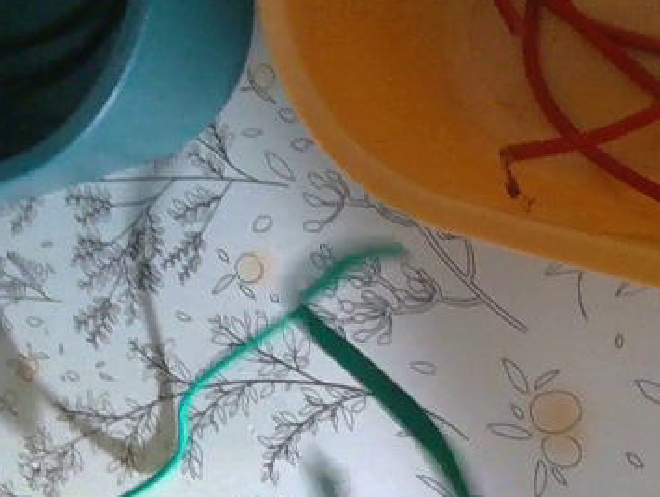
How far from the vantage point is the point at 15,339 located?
0.824ft

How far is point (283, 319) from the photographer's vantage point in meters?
0.21

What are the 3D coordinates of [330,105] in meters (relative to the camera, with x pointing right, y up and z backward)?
(0.000, 0.025, -0.131)

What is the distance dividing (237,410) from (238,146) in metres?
0.08

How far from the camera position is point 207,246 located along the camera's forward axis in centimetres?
21.9

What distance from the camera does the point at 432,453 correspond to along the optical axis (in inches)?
7.60

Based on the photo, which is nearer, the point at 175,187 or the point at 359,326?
the point at 359,326

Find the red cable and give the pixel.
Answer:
(612, 45)

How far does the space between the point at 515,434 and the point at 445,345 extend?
0.095 feet

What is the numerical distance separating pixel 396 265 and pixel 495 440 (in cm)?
5.3

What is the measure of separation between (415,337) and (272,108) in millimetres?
76

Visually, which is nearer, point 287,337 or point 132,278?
point 287,337

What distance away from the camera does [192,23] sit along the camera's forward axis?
0.547 ft

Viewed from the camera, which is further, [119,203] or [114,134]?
[119,203]

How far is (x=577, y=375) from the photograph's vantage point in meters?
0.18

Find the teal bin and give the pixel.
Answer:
(175,45)

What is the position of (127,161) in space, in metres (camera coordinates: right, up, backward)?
(-0.055, 0.023, -0.199)

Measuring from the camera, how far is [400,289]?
19.5cm

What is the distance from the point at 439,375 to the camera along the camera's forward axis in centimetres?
19.2
